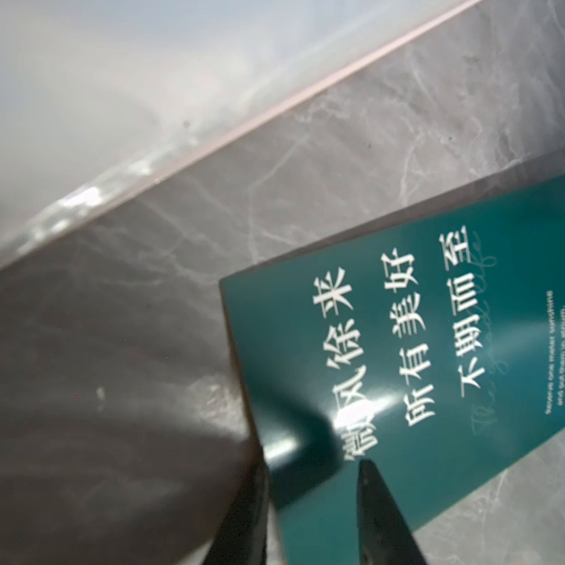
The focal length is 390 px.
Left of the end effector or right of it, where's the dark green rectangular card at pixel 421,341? right
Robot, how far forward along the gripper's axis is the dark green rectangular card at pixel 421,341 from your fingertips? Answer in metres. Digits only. 0.028
